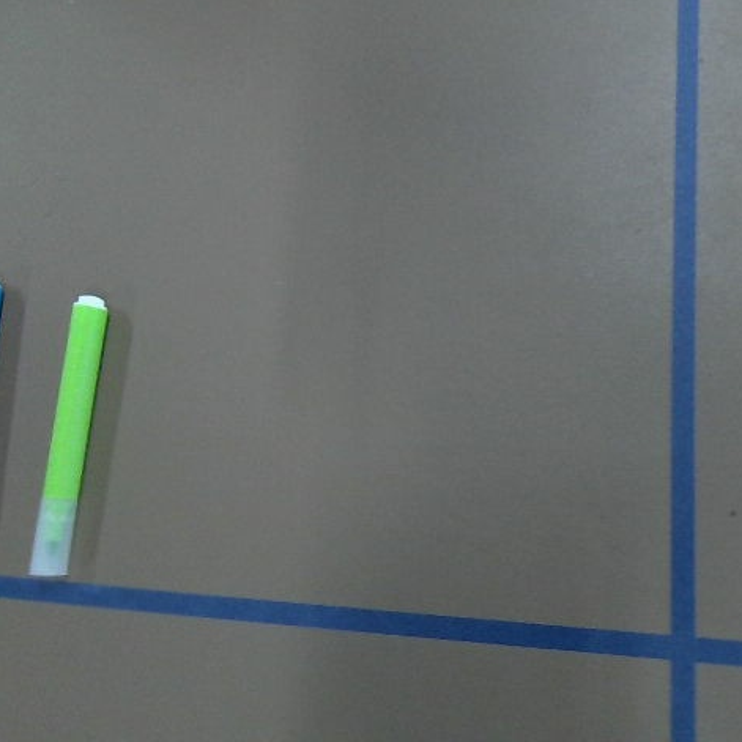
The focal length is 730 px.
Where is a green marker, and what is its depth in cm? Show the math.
Position in the image: (84, 352)
Edges: (47, 575), (92, 297)
Span in pixels = √((92 − 47)² + (575 − 297)²) = 282 px
True span ≈ 13.2 cm
Depth = focal length × true span ÷ span in pixels = 730 × 13.2 ÷ 282 = 34.2 cm
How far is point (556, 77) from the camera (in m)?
0.360
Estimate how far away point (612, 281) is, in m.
0.338
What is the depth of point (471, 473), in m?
0.329
